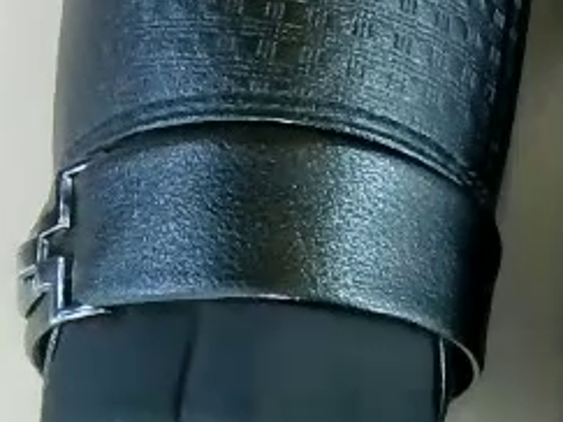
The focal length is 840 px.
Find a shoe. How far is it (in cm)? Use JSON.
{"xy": [258, 260], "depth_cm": 10.3}
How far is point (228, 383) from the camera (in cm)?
10.1
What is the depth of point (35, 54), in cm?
17.5
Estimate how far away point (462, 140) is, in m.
0.12
